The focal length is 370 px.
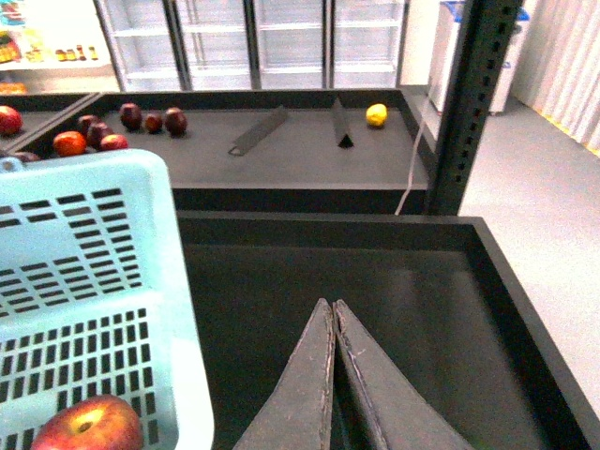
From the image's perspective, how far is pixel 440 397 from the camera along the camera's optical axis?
19.91 inches

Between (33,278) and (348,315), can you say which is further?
(33,278)

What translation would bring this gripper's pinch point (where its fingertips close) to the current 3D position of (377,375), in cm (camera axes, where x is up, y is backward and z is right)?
(-0.5, 3.0, 0.7)

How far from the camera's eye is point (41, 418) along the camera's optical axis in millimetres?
363

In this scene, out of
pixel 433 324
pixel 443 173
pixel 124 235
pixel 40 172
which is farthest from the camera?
pixel 443 173

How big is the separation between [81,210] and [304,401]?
366 mm

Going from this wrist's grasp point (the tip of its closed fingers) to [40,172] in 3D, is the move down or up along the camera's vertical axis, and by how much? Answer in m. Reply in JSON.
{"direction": "up", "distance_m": 0.072}

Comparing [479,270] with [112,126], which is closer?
[479,270]

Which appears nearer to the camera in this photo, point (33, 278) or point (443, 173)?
point (33, 278)

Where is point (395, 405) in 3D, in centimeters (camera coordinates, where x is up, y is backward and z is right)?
(-3.0, -6.4, 1.6)

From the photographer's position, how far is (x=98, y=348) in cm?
41.2

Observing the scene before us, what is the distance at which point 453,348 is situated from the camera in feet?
1.872

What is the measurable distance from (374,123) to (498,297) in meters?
0.837

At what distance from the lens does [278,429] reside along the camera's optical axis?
2.32 inches

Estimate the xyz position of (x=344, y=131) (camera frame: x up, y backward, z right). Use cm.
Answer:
(31.0, -118.4, 14.0)

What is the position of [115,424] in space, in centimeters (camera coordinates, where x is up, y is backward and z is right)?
(-15.9, -30.1, -15.0)

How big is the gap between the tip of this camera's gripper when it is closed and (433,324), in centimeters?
56.6

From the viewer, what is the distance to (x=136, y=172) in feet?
1.136

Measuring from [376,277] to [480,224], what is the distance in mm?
229

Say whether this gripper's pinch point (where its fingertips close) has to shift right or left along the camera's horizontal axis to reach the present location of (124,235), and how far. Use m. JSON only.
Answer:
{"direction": "left", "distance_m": 0.193}

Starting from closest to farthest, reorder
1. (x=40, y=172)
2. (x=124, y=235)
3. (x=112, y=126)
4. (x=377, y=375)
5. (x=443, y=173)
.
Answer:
(x=377, y=375), (x=40, y=172), (x=124, y=235), (x=443, y=173), (x=112, y=126)

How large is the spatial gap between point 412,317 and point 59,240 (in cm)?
51.4

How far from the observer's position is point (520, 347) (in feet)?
1.746

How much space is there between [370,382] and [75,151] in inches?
51.64

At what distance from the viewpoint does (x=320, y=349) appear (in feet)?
0.255

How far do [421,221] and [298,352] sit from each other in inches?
27.33

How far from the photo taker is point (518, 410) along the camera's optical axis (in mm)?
489
